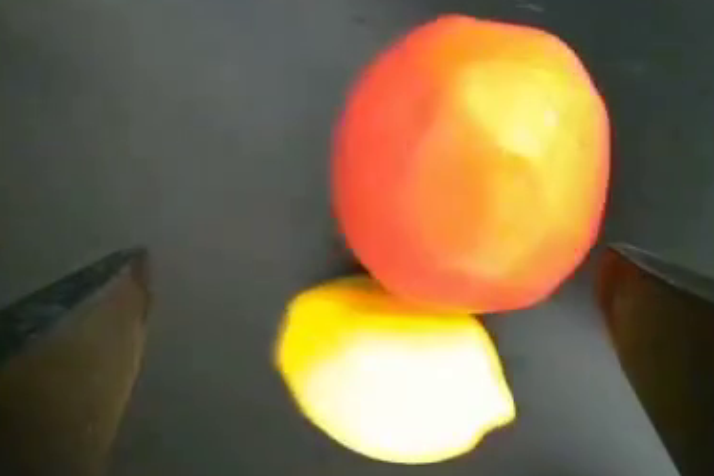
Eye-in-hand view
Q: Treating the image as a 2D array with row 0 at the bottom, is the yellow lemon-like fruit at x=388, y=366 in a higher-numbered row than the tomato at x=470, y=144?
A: no
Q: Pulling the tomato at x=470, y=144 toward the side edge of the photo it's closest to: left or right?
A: right
